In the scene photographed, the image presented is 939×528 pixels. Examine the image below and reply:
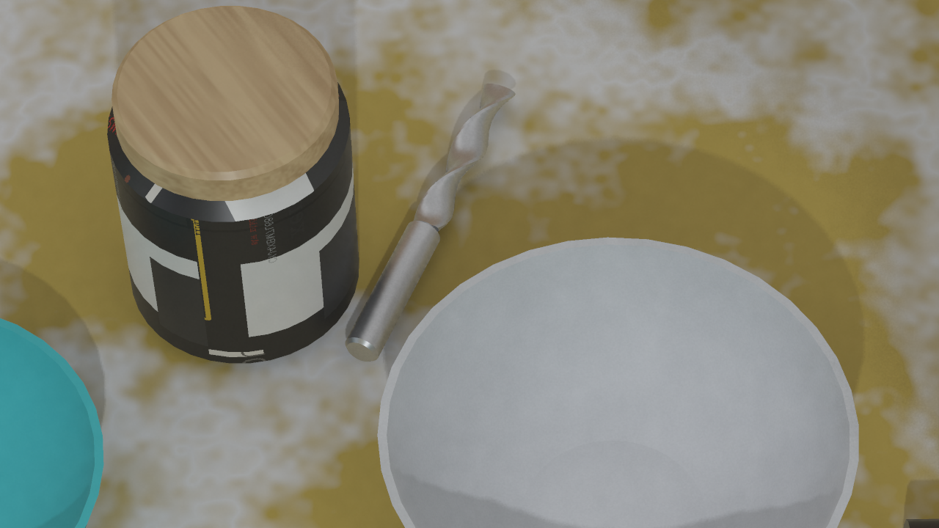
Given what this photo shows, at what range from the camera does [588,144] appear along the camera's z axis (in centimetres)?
119.2

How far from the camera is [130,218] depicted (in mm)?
1089

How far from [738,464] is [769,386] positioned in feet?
0.10

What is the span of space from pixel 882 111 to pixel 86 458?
0.33 meters

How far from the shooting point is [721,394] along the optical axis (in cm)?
110.4

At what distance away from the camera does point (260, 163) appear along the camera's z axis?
1051 mm

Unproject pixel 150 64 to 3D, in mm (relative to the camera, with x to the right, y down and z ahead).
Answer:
(-106, -67, 1076)

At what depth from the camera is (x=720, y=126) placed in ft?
3.93

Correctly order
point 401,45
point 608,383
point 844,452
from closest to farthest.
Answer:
point 844,452
point 608,383
point 401,45

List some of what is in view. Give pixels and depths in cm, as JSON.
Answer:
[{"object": "jar", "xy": [235, 184], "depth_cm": 105.2}]

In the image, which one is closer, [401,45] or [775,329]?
[775,329]

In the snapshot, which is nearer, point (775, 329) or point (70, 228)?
point (775, 329)

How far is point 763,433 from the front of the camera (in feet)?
3.59

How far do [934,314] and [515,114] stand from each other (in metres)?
0.17

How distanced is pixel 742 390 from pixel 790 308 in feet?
0.13

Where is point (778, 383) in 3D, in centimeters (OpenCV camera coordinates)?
(10.4, 4.0, 108.9)

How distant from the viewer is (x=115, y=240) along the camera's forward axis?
3.833 feet

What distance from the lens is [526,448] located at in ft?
3.63
